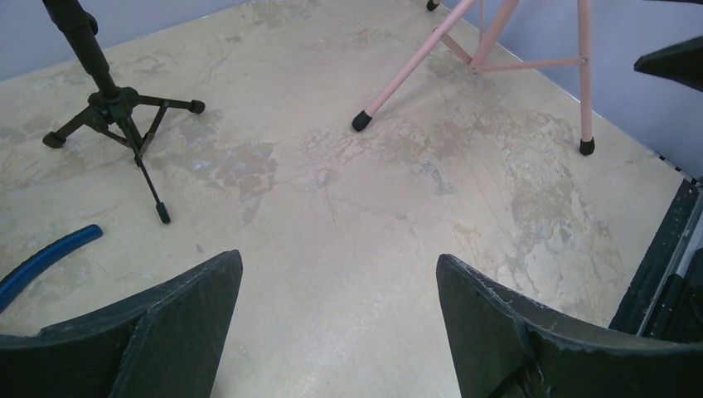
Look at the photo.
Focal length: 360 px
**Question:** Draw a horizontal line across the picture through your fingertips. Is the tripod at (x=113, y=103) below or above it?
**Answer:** Above.

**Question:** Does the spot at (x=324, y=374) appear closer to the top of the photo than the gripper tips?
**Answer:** No.

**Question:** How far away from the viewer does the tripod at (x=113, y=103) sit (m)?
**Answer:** Approx. 0.328 meters.

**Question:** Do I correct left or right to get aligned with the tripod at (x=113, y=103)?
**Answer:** Left.

